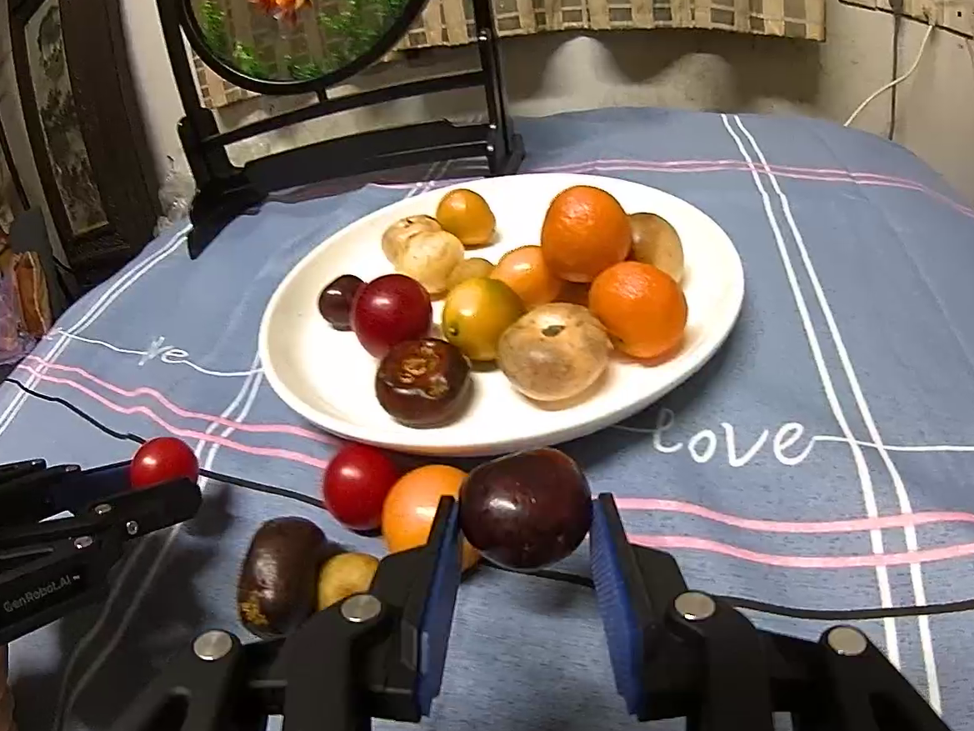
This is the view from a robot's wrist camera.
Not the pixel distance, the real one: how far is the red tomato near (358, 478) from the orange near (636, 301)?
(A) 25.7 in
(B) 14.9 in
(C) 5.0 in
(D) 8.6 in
C

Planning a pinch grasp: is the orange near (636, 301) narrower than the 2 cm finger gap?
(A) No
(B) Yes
A

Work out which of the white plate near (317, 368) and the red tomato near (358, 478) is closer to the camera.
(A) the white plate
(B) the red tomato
B

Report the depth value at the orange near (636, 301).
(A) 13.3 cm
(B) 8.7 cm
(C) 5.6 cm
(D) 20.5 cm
D

